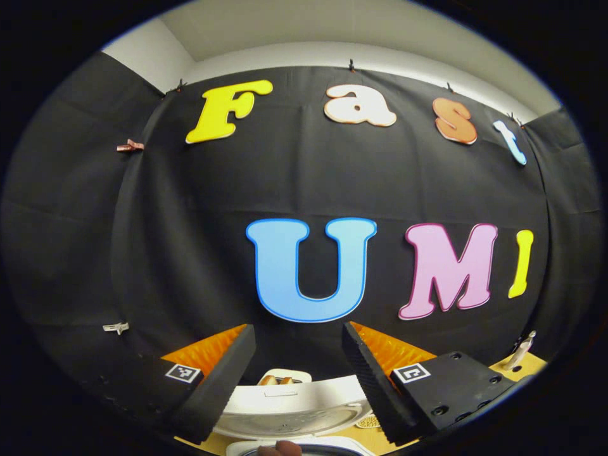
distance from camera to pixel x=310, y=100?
57.2 cm.

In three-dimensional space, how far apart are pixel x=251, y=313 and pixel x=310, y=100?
78.2 cm.

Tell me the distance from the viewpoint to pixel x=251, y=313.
47.8 cm.

